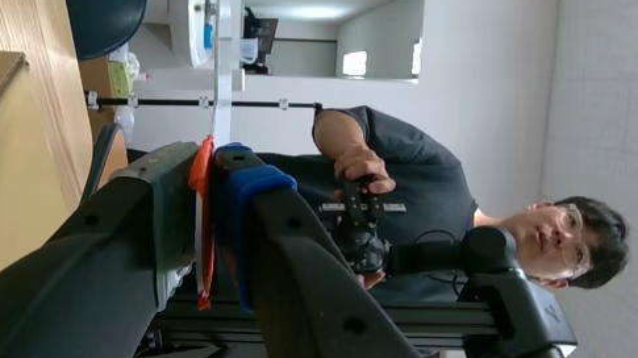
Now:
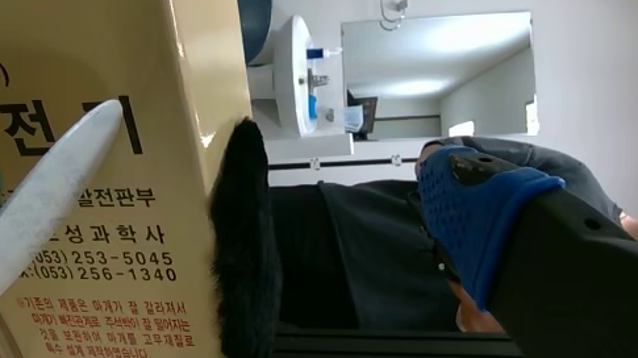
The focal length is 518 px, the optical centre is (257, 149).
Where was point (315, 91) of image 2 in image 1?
[211, 20]
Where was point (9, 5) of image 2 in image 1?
out of view
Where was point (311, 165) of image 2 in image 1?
[199, 103]
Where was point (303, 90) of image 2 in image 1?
[199, 17]
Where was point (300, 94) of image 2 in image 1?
[195, 22]
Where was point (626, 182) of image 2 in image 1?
[486, 131]
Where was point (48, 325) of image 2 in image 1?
out of view
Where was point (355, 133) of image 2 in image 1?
[249, 66]
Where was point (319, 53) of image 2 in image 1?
out of view
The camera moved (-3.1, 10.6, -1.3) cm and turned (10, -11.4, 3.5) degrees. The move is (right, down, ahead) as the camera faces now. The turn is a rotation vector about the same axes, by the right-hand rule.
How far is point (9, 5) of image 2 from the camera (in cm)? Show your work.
Same point in image 1: out of view, so can't triangulate
Depth: about 14.2 cm
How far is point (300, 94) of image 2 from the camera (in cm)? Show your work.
Same point in image 1: (195, 22)
Lens distortion: small
With the camera's turn undone = (195, 22) rotated by (-10, 11.4, -3.5) degrees = (294, 116)
Parallax in y = 116 - 94 = 22 px
Pixels from centre = 116 - 149 = -33 px
Depth = (focal length * move down - pixels from centre * move ahead) / parallax = (518 * 10.6 - (-33) * (-1.3)) / 22 = (5490.8 - 42.9) / 22 = 5447.9 / 22 = 247.6 cm
